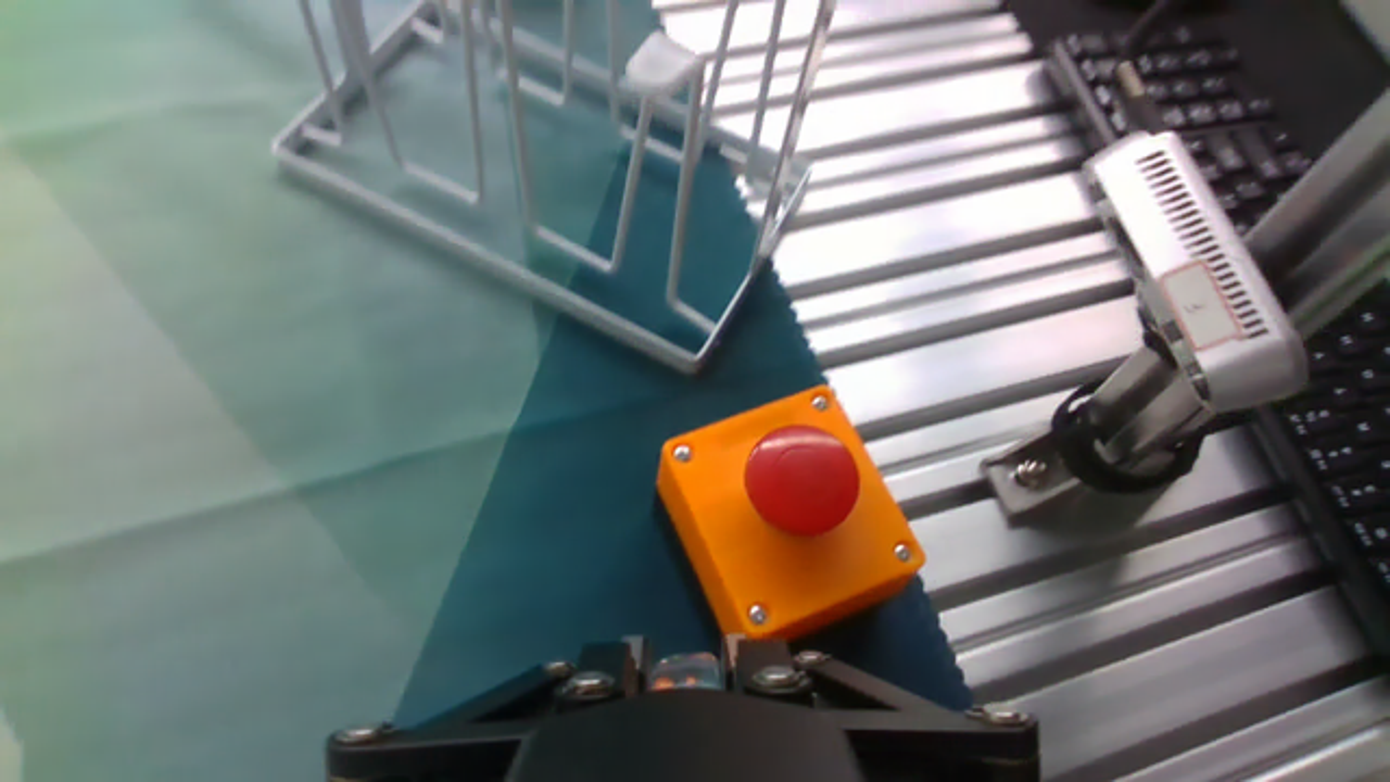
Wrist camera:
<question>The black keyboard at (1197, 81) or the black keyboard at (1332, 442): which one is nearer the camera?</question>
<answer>The black keyboard at (1332, 442).</answer>
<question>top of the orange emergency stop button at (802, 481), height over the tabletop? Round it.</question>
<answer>3in.</answer>
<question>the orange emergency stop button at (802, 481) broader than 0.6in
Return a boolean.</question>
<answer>True</answer>
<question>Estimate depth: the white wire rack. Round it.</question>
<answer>12in.</answer>
